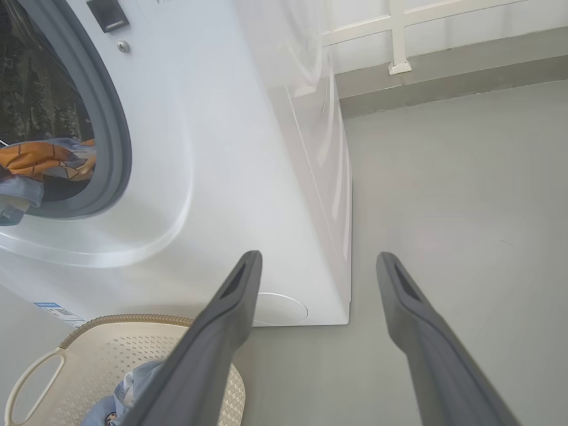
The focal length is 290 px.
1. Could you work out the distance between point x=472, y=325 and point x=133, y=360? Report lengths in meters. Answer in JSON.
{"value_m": 0.531}
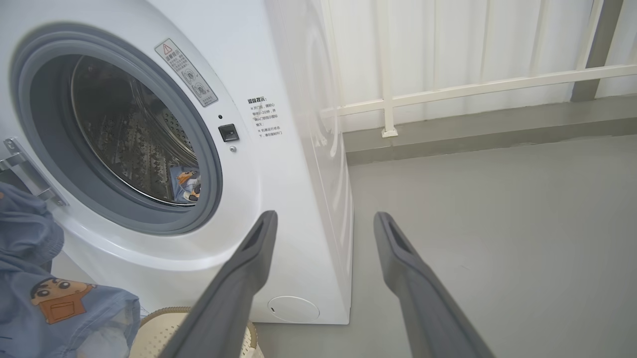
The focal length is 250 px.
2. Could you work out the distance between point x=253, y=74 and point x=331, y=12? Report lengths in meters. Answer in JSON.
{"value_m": 0.756}
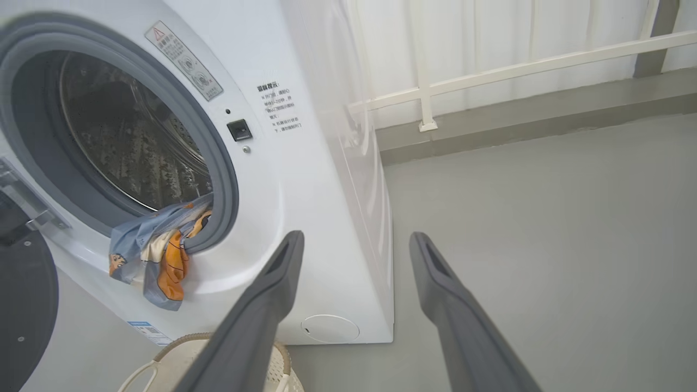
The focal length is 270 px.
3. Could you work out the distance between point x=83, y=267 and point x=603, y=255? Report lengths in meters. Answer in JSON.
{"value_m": 0.987}
